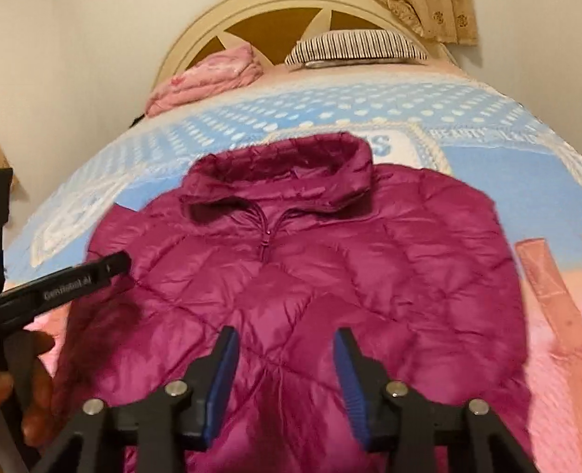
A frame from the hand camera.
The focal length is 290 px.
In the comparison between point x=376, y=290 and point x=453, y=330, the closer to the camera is point x=453, y=330.
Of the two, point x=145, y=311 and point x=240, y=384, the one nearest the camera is point x=240, y=384.
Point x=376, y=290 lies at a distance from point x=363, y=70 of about 104.6 centimeters.
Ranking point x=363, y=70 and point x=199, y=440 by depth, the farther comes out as point x=363, y=70.
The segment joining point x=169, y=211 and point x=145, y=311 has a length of 16.1 centimeters.
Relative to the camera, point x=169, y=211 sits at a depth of 32.4 centimeters.
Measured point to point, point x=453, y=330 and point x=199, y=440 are 16.1 centimeters apart.
